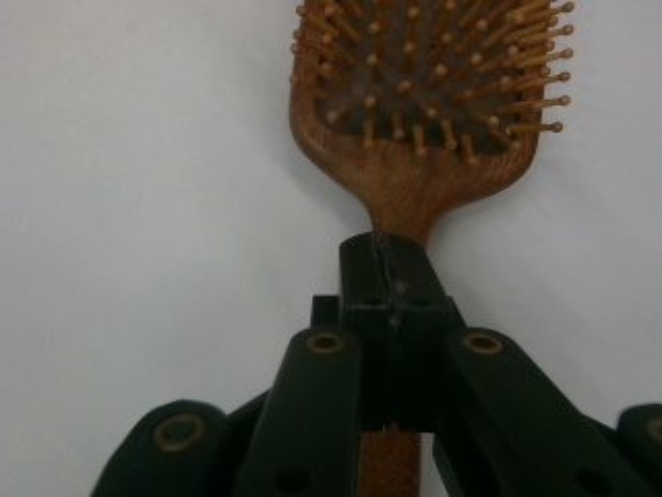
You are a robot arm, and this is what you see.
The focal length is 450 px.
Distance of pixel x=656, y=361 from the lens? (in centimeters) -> 15 cm.
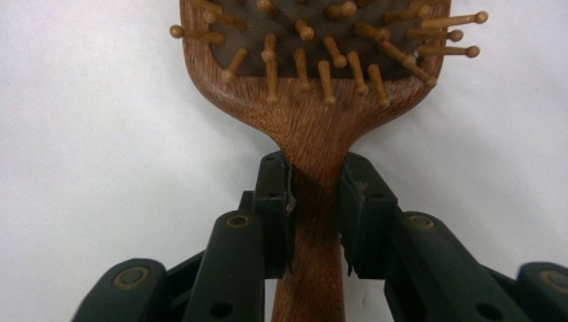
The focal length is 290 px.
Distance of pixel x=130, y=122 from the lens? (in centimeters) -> 10 cm.
